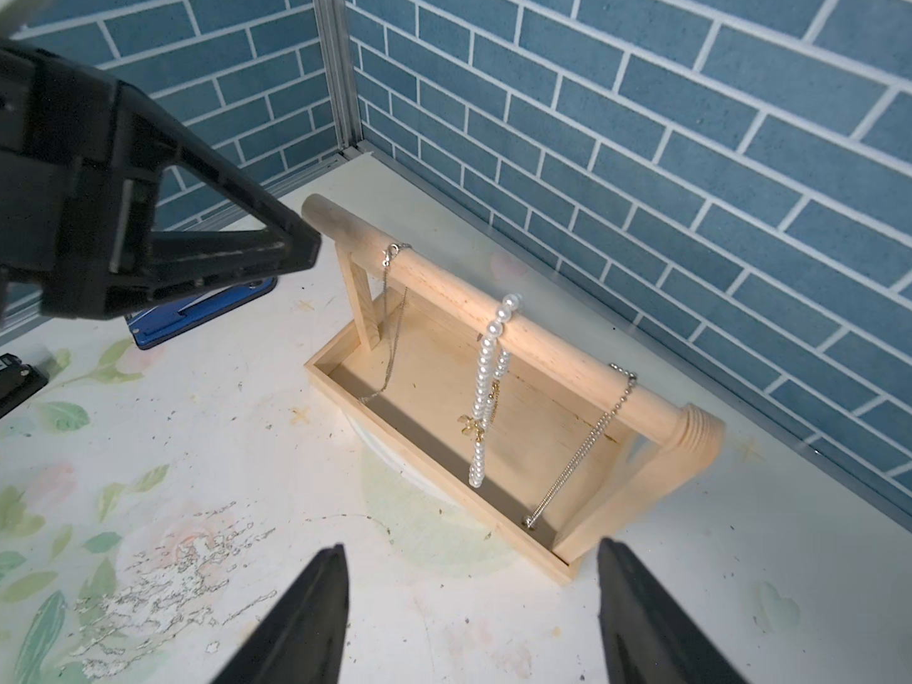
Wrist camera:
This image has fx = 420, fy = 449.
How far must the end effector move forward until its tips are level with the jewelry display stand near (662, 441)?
Roughly 8.1 cm
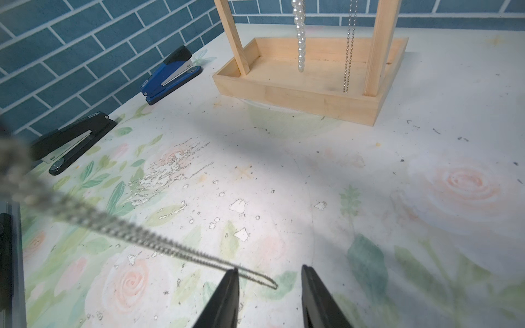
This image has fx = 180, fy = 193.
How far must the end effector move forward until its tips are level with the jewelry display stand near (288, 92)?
Roughly 25.5 cm
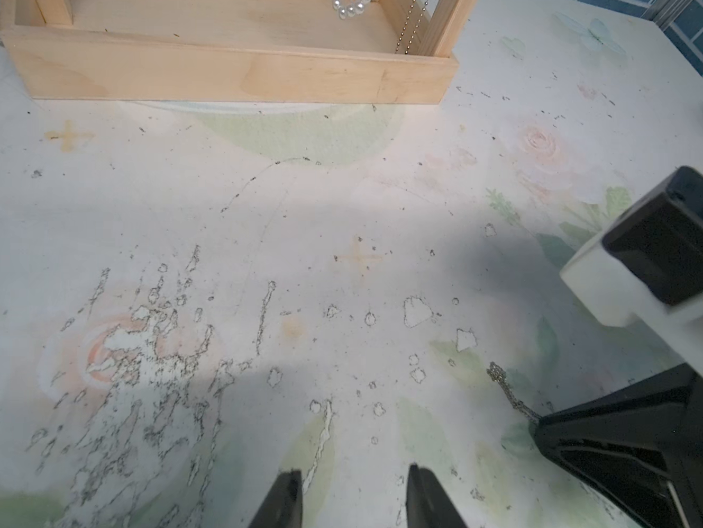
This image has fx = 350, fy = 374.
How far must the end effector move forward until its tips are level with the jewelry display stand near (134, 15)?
Roughly 25.2 cm
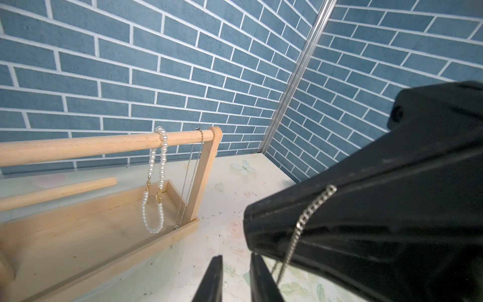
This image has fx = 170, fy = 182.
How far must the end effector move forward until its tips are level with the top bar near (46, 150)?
Roughly 5.9 cm
